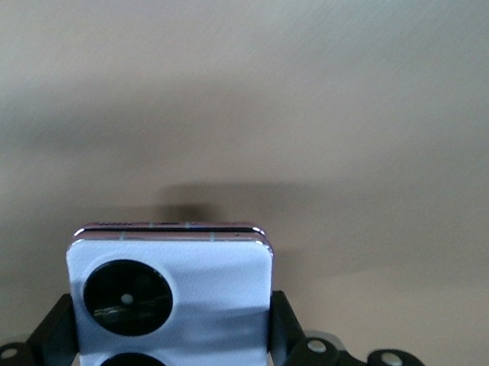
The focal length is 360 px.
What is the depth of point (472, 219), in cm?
17.1
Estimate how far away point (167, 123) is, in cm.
16.6
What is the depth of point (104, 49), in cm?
15.8
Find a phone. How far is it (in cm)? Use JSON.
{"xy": [171, 296], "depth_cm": 13.7}
